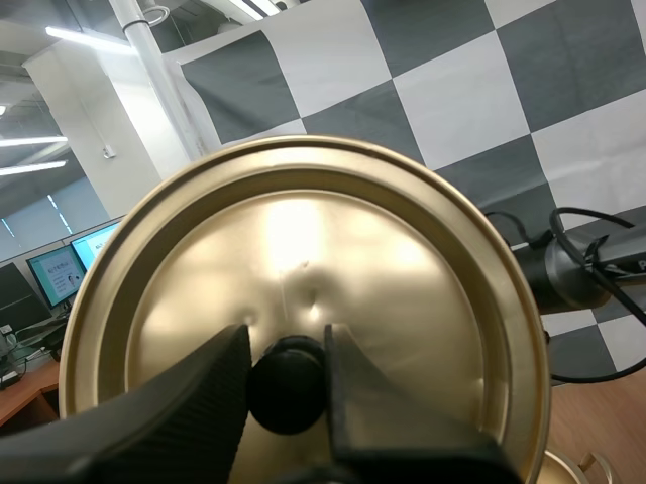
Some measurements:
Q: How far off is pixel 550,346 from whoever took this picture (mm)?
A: Estimated at 620 mm.
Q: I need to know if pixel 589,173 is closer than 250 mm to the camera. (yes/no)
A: No.
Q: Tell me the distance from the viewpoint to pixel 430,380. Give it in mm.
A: Maybe 143 mm.
